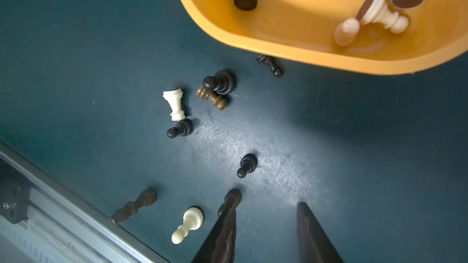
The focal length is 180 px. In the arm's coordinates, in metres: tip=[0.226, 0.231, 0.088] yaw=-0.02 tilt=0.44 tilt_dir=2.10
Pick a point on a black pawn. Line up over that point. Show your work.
Black pawn: pixel (249, 160)
Going straight down, the gripper lands at: (280, 161)
Offset right in the image: about -0.029 m
Offset up in the image: about 0.000 m
Image right, in the arm's axes = (cos(yaw), sin(yaw)) = (cos(-0.02), sin(-0.02)) = (1.000, -0.020)
Image up, in the arm's axes = (-sin(yaw), cos(yaw)) = (0.020, 1.000)
Move = offset right * image right + offset up * image up = -0.029 * (1.000, -0.020) + 0.000 * (0.020, 1.000) = (-0.029, 0.001) m
New position = tip + move = (0.226, 0.231) + (-0.029, 0.001) = (0.197, 0.232) m
Distance to move = sqrt((-0.029)^2 + 0.001^2) = 0.029 m
Lined up already (within 0.02 m)? 0.029 >= 0.02, so no
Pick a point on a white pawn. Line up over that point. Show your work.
White pawn: pixel (193, 216)
Going straight down, the gripper lands at: (280, 161)
Offset right in the image: about -0.092 m
Offset up in the image: about -0.064 m
Image right, in the arm's axes = (cos(yaw), sin(yaw)) = (cos(-0.02), sin(-0.02)) = (1.000, -0.020)
Image up, in the arm's axes = (-sin(yaw), cos(yaw)) = (0.020, 1.000)
Move = offset right * image right + offset up * image up = -0.092 * (1.000, -0.020) + (-0.064) * (0.020, 1.000) = (-0.093, -0.062) m
New position = tip + move = (0.226, 0.231) + (-0.093, -0.062) = (0.133, 0.169) m
Distance to move = sqrt((-0.093)^2 + (-0.062)^2) = 0.112 m
Lined up already (within 0.02 m)? 0.112 >= 0.02, so no
